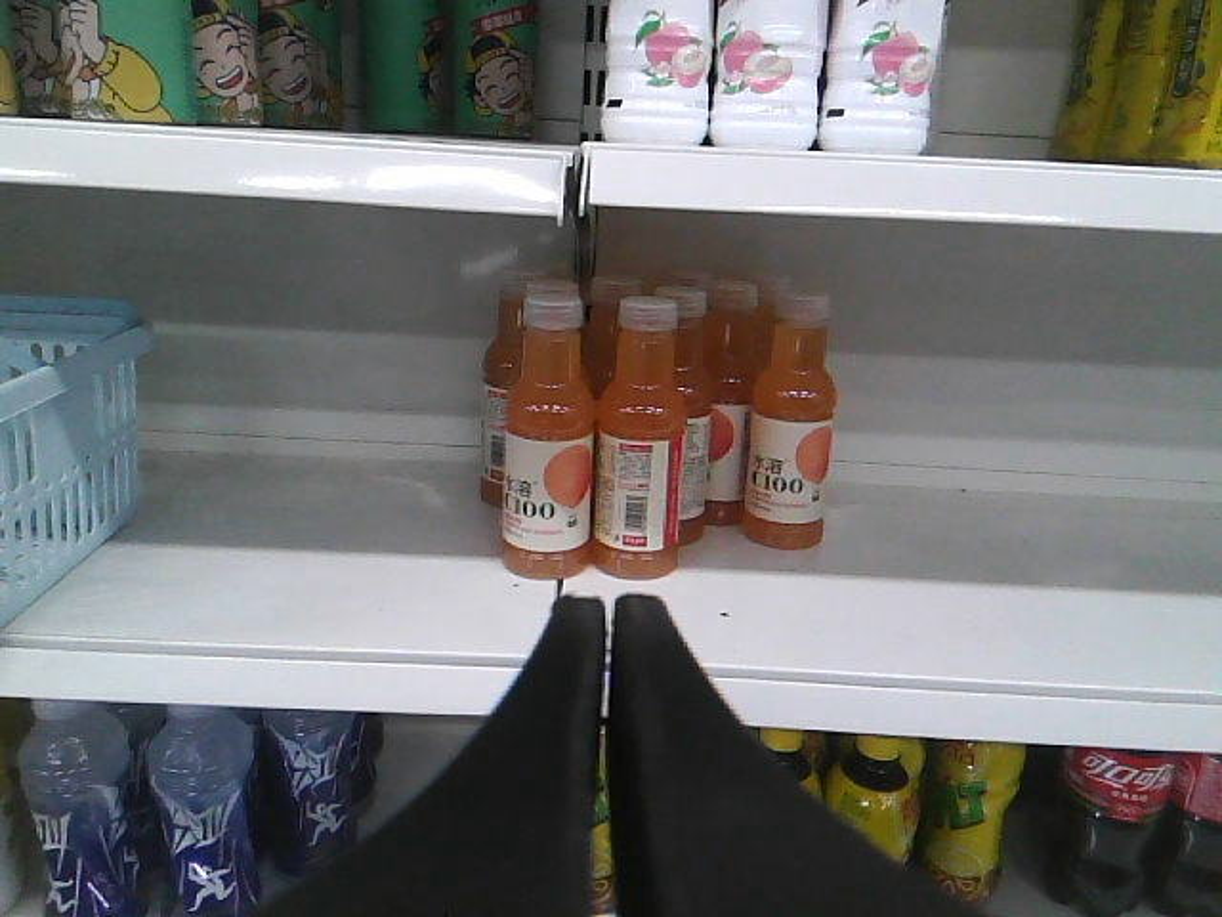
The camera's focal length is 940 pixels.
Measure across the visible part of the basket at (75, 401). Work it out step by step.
True size ≈ 20.0 cm
Edge pixels: (75, 298), (75, 564)
Size in pixels = 564 − 298 = 266 px
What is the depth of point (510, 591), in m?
0.65
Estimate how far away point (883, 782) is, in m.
0.67
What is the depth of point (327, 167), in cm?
47.3
